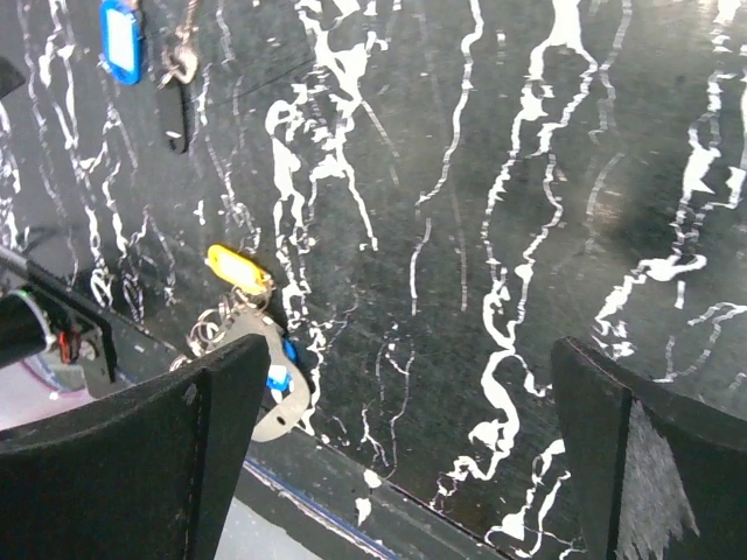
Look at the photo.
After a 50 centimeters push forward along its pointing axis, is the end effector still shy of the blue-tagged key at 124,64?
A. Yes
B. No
B.
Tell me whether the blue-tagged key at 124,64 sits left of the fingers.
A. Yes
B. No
A.
